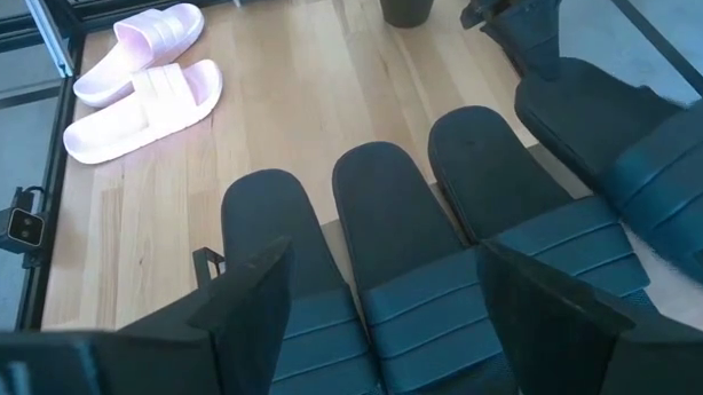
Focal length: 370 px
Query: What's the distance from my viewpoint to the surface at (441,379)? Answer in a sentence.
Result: From the lens, the surface at (441,379) is about 8.6 inches away.
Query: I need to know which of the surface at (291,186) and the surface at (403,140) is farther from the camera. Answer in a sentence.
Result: In terms of distance to the camera, between the surface at (291,186) and the surface at (403,140) the larger belongs to the surface at (403,140).
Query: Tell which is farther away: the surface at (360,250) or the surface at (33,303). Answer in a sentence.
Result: Of the pair the surface at (360,250) and the surface at (33,303), the one farther out is the surface at (33,303).
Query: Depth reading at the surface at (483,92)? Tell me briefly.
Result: The surface at (483,92) is at a depth of 21.8 inches.
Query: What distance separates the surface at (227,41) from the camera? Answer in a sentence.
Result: The picture puts the surface at (227,41) at a depth of 26.1 inches.
